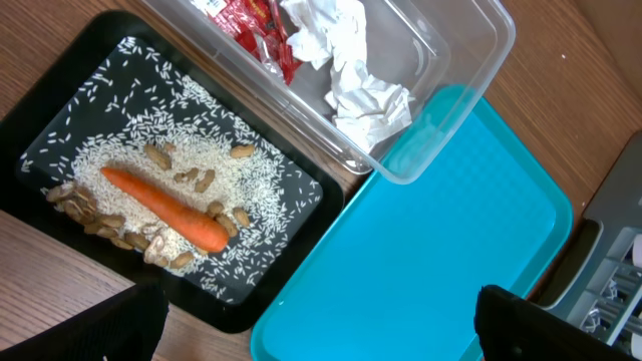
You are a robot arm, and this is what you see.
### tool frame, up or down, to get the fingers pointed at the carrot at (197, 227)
down

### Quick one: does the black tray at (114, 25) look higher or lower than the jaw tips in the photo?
higher

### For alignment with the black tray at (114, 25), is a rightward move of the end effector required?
no

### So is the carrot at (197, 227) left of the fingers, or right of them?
left

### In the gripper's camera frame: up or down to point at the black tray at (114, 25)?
up

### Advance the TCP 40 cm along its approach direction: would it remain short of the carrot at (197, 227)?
no

